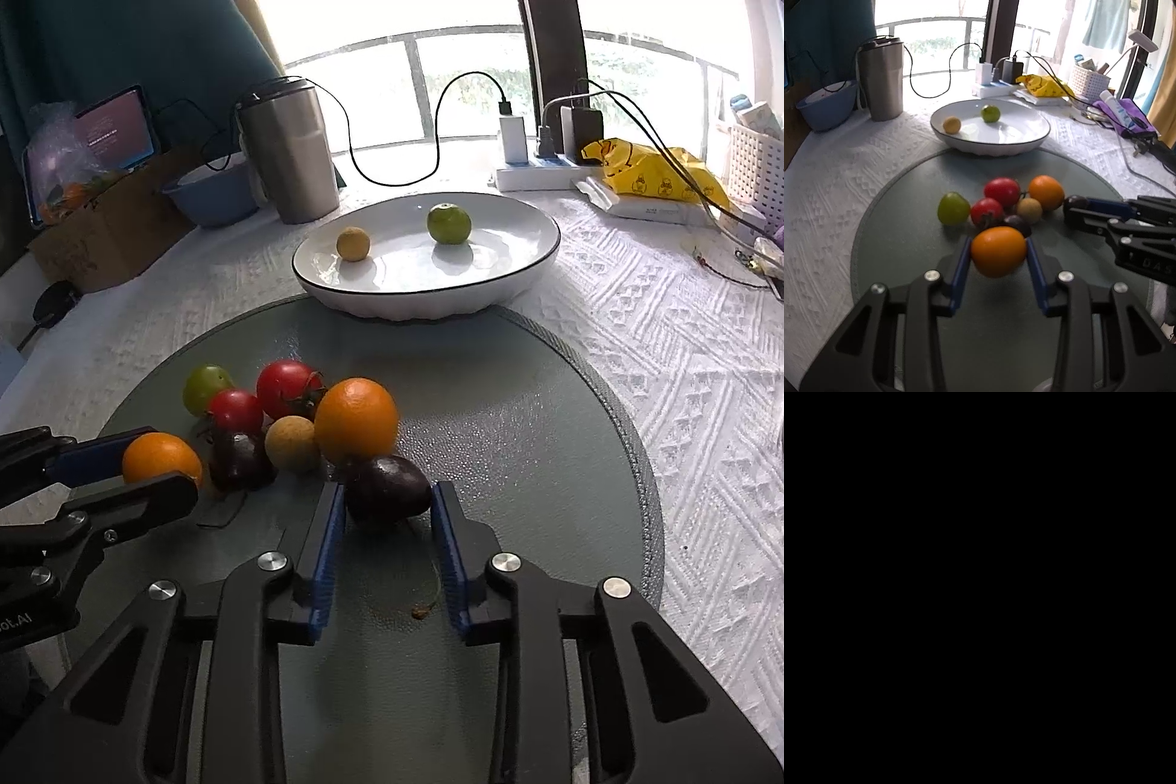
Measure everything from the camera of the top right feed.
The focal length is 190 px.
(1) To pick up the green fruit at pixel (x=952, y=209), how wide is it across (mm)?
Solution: 27 mm
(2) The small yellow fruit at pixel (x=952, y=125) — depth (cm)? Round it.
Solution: 24 cm
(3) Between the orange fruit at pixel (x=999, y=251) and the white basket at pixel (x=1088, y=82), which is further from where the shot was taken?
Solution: the white basket
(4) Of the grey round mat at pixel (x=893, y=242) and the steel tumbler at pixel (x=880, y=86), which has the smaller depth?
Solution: the grey round mat
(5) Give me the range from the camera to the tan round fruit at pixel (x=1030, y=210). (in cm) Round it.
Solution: 16 cm
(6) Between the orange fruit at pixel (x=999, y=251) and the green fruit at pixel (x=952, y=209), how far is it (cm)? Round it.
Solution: 6 cm
